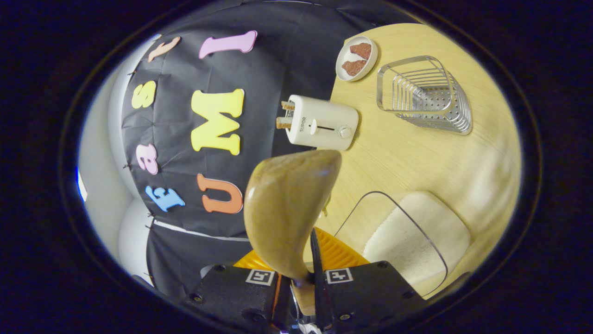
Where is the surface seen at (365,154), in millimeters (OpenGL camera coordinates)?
(160, 42, -339)

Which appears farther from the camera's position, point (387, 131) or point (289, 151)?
point (289, 151)

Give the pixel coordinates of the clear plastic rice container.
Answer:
(407, 236)

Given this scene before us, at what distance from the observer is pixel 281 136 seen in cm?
68.5

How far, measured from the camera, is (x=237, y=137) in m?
0.67

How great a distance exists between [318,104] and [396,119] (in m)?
0.17

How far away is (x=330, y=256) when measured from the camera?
0.279 ft

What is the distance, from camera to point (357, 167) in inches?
14.60

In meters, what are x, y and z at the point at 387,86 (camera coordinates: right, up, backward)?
(0.196, 0.211, -0.239)

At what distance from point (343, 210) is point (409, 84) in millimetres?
407

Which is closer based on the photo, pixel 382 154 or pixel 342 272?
pixel 342 272

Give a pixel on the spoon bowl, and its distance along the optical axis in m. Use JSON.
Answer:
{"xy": [287, 208], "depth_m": 0.053}

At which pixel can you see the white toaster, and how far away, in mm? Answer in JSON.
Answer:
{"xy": [319, 122], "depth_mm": 311}

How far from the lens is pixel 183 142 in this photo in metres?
0.64

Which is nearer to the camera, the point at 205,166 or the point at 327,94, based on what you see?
the point at 327,94

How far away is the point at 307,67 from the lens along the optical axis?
507 millimetres

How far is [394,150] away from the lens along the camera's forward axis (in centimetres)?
24.9

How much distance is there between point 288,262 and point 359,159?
34.8 cm

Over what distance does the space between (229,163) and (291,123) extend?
1.694 ft

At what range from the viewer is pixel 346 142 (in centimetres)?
35.9
